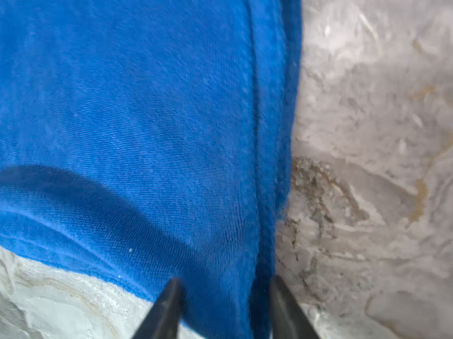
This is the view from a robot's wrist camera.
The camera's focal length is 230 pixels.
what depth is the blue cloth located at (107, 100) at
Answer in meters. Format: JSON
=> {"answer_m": 0.114}
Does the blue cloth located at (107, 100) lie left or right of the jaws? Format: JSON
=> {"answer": "left"}
